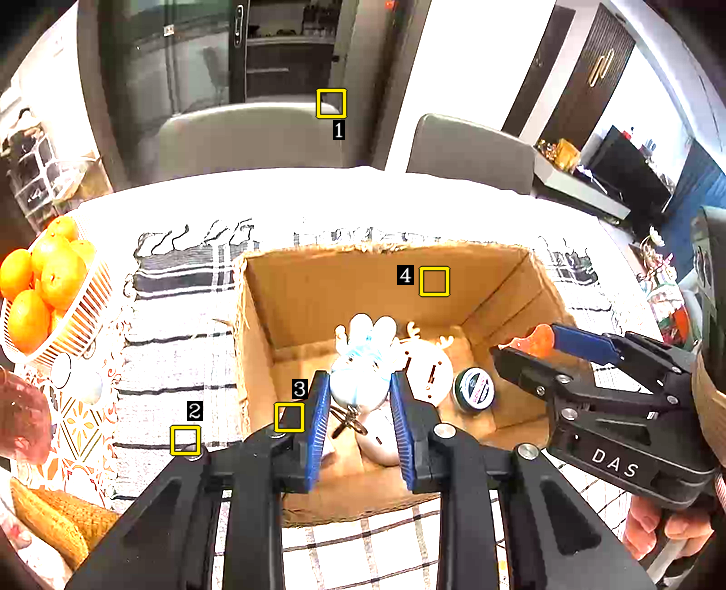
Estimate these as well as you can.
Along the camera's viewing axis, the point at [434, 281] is 0.220 m out.
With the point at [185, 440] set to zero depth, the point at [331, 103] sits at 0.966 m.
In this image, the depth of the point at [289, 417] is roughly 0.089 m.
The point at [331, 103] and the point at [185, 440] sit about 1.550 m from each other.
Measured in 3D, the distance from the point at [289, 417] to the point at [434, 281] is 0.167 m.
